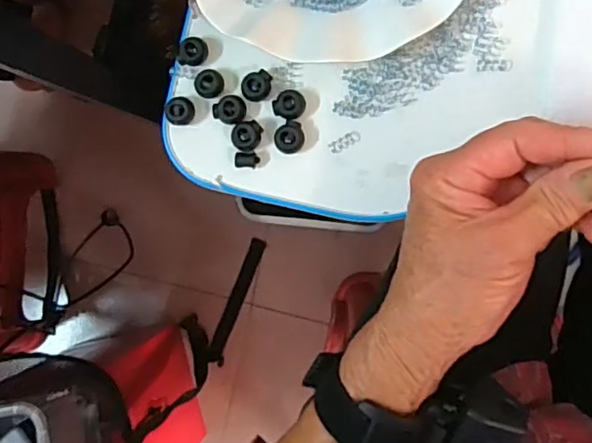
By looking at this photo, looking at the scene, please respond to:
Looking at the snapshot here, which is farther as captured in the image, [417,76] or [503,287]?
[417,76]

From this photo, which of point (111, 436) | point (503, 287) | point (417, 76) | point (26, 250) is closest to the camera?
point (503, 287)

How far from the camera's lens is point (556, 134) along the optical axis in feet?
0.834

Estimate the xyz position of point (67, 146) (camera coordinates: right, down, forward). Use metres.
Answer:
(-0.421, -0.143, 1.075)

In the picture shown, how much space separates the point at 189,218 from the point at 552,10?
2.569ft

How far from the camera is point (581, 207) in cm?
25.7

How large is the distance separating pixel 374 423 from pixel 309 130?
0.161 meters

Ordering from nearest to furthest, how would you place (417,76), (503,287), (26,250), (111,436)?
(503,287)
(417,76)
(111,436)
(26,250)

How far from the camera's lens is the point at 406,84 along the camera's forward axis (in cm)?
34.3

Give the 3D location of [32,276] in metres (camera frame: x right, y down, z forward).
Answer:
(-0.444, 0.085, 1.019)

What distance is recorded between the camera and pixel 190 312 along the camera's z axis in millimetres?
1041

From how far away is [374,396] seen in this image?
0.299m

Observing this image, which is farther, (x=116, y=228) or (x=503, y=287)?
(x=116, y=228)

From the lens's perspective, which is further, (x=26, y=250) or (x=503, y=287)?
(x=26, y=250)

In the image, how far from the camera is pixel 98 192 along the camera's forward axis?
106.5cm

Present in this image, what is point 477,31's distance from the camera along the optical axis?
336 mm

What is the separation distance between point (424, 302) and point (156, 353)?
2.440 ft

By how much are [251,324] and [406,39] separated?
0.767 metres

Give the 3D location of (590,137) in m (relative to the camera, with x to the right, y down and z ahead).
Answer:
(0.125, -0.037, 0.250)

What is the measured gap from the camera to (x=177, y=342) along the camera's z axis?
102.6 cm

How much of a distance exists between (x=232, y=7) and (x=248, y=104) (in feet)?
0.192

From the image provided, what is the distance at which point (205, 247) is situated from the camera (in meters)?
1.029

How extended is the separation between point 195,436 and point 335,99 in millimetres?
808
